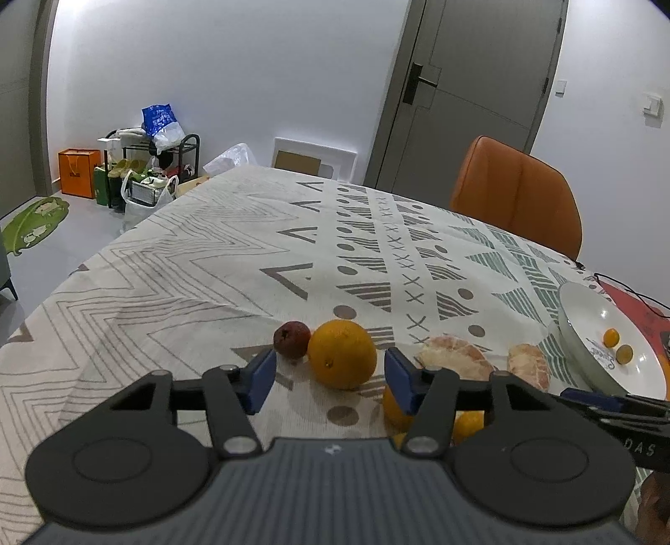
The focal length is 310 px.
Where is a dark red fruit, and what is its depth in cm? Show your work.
Position in the image: (292, 338)
Edges: (286, 358), (296, 321)
Apparent size = sqrt((296 - 286)**2 + (358 - 321)**2) = 38 px
True size ~ 2.5 cm
Depth = focal length * true size / apparent size = 310 * 2.5 / 38 = 20.4 cm
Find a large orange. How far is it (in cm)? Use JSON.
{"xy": [342, 354], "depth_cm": 17.3}
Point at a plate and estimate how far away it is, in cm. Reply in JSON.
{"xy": [586, 310], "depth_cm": 31.3}
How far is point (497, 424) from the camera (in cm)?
6.1
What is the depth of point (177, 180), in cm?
144.8
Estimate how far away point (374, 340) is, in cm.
23.2
